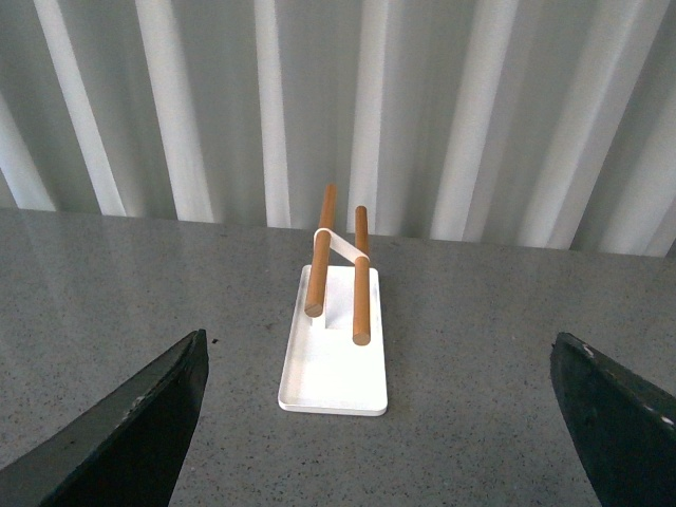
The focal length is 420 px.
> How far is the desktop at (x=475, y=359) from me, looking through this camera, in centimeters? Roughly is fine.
around 47cm
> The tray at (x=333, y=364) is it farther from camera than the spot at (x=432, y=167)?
nope
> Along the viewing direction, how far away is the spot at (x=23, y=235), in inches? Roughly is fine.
around 27in
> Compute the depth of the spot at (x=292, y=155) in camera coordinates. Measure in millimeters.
around 642mm
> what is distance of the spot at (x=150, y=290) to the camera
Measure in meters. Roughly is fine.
around 0.56m
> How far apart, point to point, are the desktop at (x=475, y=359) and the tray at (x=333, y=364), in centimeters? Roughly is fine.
around 16cm
